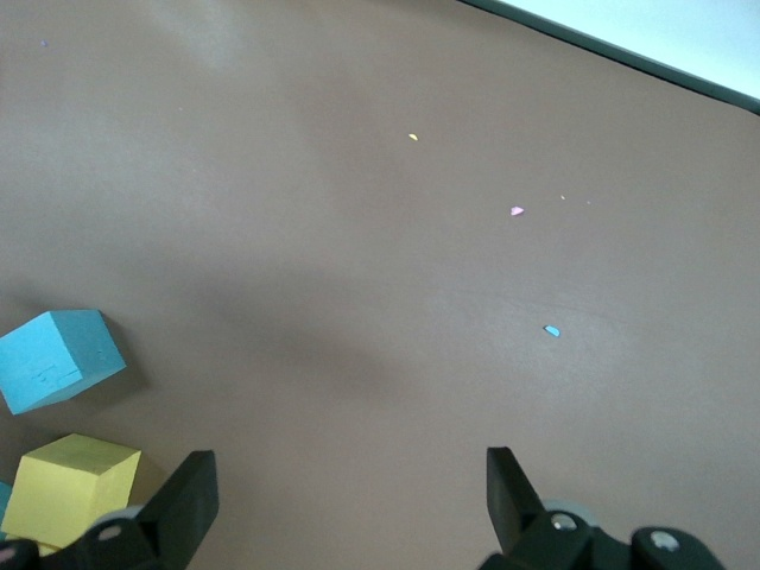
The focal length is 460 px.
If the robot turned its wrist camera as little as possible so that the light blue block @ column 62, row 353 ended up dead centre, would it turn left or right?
Left.
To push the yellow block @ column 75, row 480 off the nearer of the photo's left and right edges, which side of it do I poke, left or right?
Right.
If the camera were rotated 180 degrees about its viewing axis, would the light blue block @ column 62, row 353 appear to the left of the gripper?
No.
